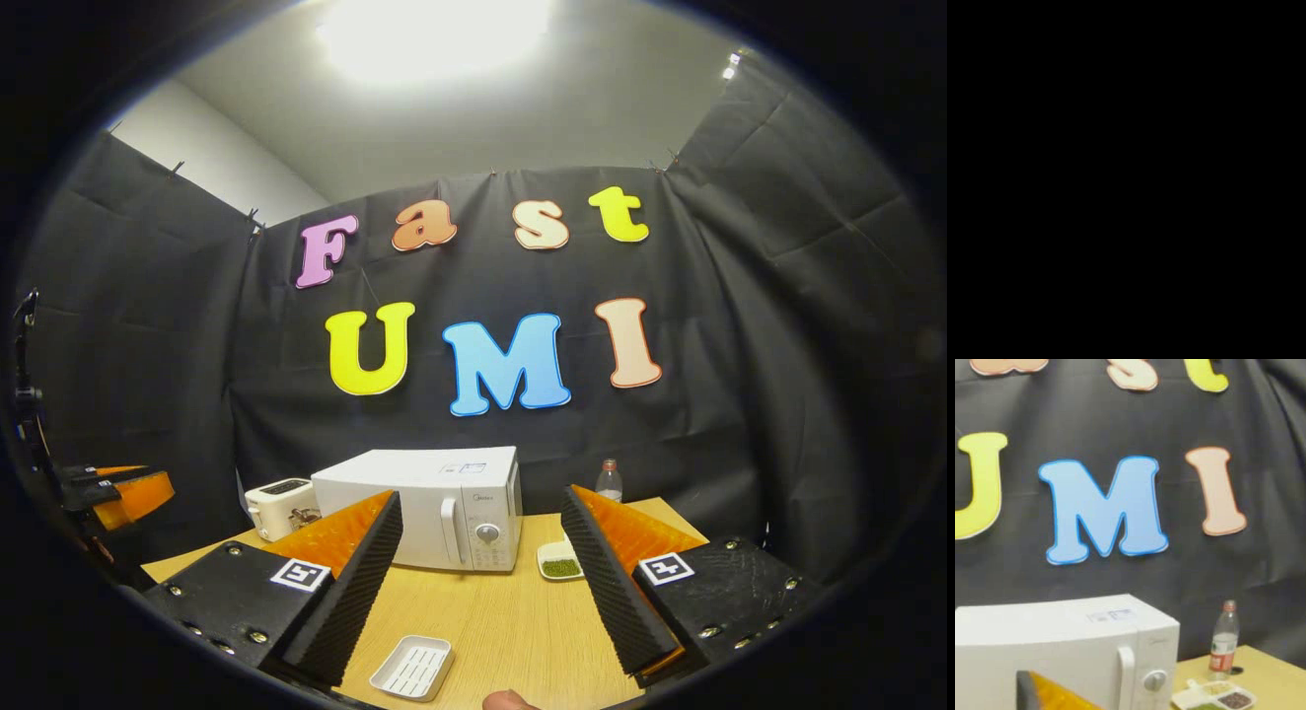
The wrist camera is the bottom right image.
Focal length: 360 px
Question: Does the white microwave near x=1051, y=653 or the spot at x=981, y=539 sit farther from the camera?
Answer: The spot at x=981, y=539

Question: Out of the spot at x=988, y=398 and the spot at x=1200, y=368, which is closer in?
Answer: The spot at x=988, y=398

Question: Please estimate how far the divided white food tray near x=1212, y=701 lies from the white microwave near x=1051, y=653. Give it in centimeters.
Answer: 43.5 centimeters

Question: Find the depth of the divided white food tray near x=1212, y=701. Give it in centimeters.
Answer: 73.3 centimeters

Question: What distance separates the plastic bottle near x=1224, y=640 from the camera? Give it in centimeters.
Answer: 87.5 centimeters

